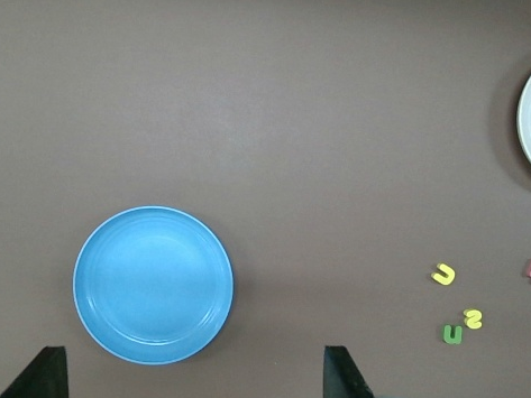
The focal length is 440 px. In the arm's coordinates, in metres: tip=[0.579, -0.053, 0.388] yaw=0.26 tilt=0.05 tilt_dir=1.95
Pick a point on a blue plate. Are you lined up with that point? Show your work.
Blue plate: pixel (152, 272)
Going straight down, the gripper lands at: (219, 227)
Error right in the image: about -0.087 m
Error up in the image: about -0.056 m
Image right, in the arm's axes = (cos(yaw), sin(yaw)) = (cos(0.26), sin(0.26)) = (0.966, 0.257)
Image up, in the arm's axes = (-sin(yaw), cos(yaw)) = (-0.257, 0.966)
Move = error right * image right + error up * image up = -0.087 * (0.966, 0.257) + (-0.056) * (-0.257, 0.966) = (-0.070, -0.076) m
Goal = tip + move = (0.579, -0.053) + (-0.070, -0.076) = (0.509, -0.129) m
Length of the move = sqrt((-0.070)^2 + (-0.076)^2) = 0.103 m
Lined up (within 0.02 m)? 0.103 >= 0.02, so no
